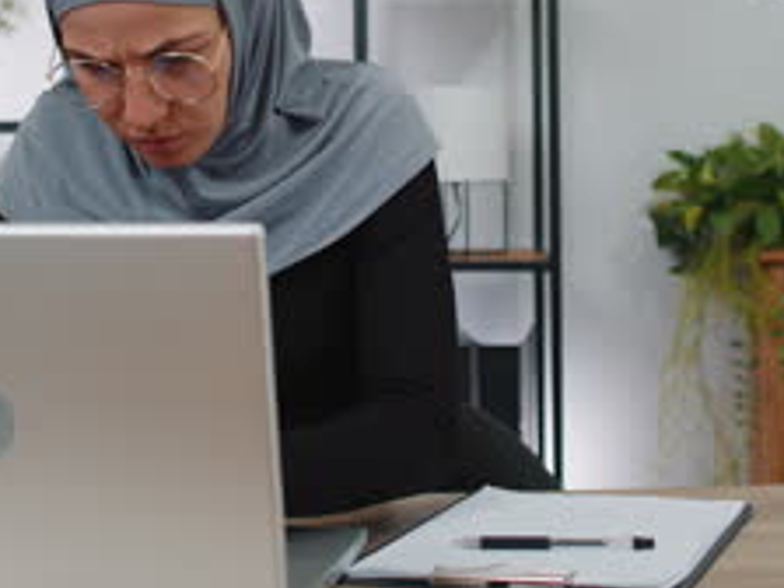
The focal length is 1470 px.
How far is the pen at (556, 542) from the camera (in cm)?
106.8
